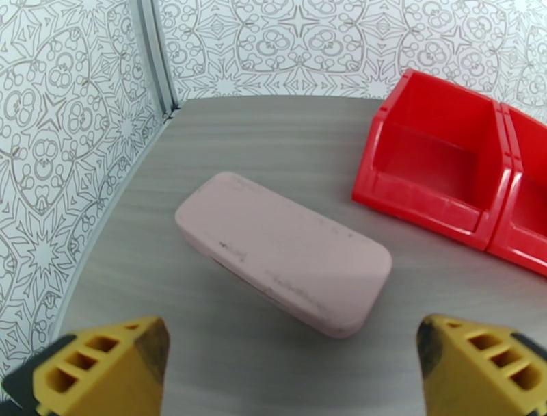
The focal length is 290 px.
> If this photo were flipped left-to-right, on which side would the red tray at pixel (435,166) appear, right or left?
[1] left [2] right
1
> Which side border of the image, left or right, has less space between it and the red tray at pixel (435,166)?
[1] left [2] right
2
